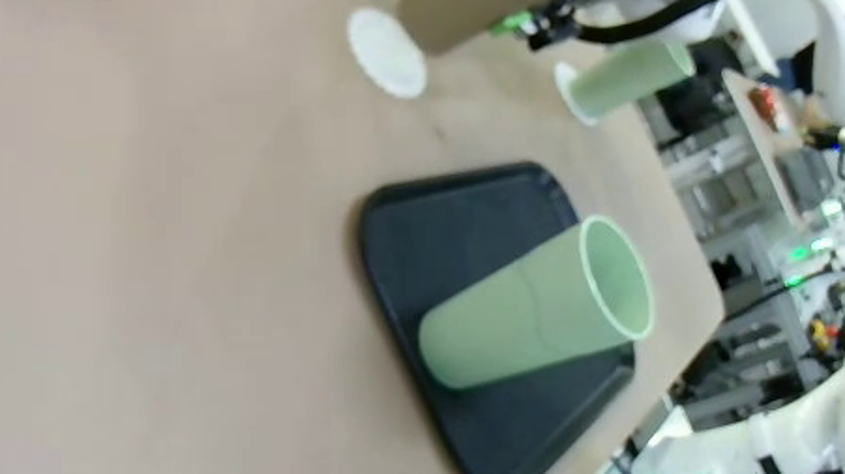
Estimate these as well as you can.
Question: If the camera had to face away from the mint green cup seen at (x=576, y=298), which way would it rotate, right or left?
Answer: left

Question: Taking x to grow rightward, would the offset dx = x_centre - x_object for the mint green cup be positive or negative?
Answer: negative

